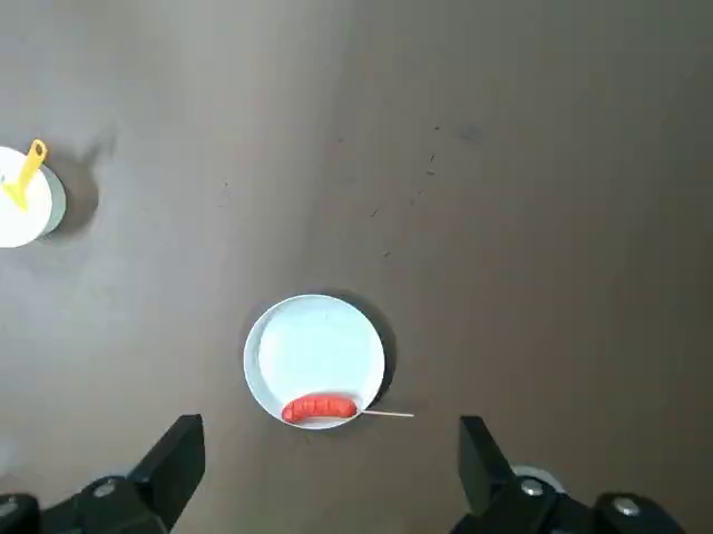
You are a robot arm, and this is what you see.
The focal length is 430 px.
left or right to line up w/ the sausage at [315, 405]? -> left
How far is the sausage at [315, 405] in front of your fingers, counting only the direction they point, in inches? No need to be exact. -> around 15 inches
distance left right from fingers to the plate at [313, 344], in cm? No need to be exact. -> 5 centimeters left
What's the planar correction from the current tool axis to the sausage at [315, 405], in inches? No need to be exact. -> 2 inches left and 7 inches down
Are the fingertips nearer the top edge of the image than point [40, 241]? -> no
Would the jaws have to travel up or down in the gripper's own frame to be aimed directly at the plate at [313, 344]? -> down
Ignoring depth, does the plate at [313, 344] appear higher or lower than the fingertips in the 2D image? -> higher
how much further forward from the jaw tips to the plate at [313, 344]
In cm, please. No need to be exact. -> around 41 centimeters
